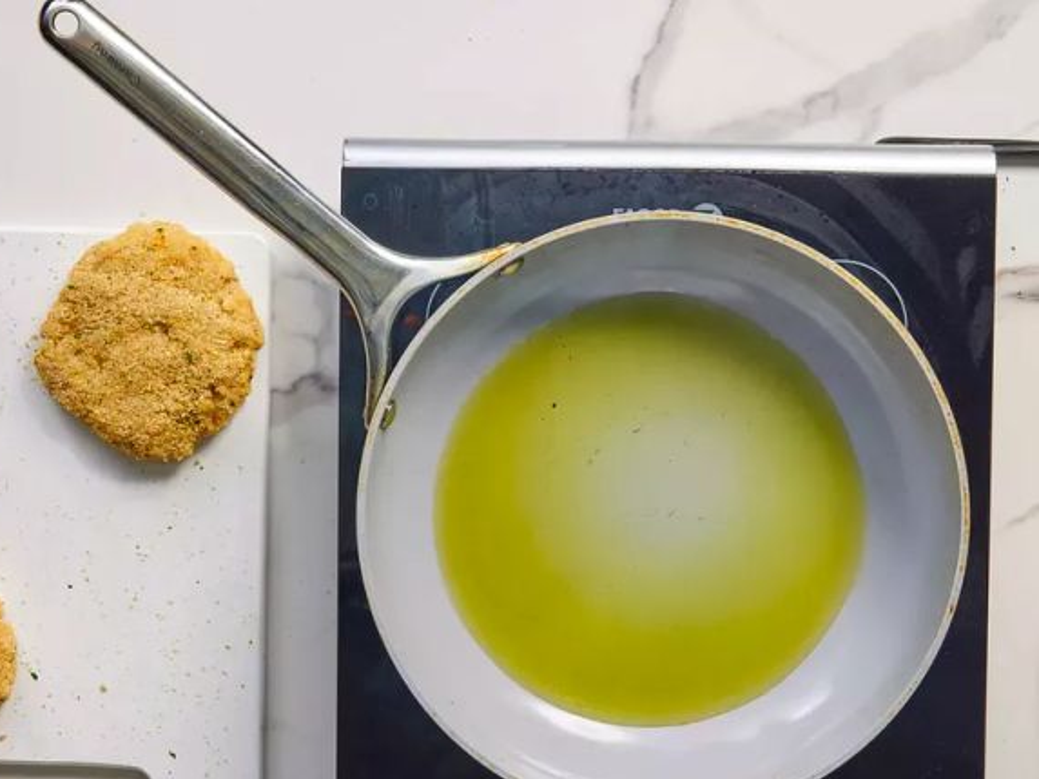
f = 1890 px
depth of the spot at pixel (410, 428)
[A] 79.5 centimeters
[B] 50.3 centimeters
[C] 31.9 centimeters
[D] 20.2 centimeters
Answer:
A
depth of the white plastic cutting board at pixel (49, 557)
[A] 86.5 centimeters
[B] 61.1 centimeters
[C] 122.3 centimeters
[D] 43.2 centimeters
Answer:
A
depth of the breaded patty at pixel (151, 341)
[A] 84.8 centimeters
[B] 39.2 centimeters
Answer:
A
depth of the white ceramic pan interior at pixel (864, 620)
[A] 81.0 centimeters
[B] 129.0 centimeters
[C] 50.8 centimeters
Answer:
A
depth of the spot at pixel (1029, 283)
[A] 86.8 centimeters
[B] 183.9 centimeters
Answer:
A
